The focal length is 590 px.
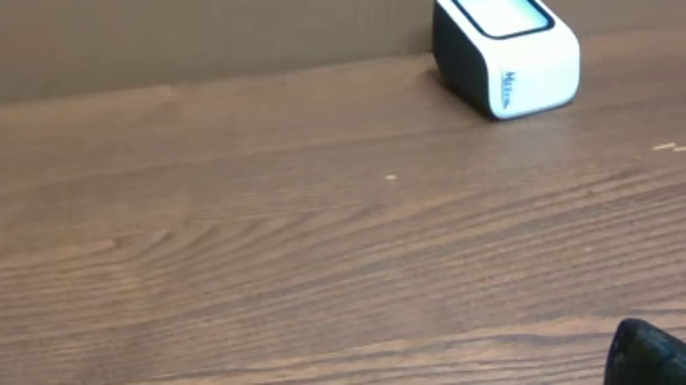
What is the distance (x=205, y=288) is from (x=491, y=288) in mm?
165

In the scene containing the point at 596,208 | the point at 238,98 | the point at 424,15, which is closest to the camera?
the point at 596,208

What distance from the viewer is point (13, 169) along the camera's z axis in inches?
18.52

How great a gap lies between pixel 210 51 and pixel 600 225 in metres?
0.41

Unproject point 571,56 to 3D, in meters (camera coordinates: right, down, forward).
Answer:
(0.188, -0.113, 0.498)

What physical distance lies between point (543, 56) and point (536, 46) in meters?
0.01

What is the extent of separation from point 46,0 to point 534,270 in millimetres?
508

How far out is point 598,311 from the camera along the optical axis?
329 millimetres

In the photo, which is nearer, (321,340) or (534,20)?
(321,340)

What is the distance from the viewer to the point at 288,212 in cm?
40.9

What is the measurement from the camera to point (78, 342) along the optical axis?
0.32 m

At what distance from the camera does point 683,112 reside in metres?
0.51

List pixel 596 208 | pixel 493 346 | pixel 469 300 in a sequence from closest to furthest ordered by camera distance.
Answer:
pixel 493 346
pixel 469 300
pixel 596 208

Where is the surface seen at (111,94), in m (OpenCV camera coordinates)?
(-0.240, -0.101, 0.583)

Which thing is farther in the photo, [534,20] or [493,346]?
[534,20]

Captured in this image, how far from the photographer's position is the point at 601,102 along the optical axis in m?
0.53

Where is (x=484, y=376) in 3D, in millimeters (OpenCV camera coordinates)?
(67, 88, 296)

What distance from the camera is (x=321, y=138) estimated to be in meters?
0.49

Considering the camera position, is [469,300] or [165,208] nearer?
[469,300]

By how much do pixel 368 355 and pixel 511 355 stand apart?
7.1 cm

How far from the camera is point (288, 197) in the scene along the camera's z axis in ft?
1.39

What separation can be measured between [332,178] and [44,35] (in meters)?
0.35

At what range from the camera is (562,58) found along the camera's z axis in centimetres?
49.4
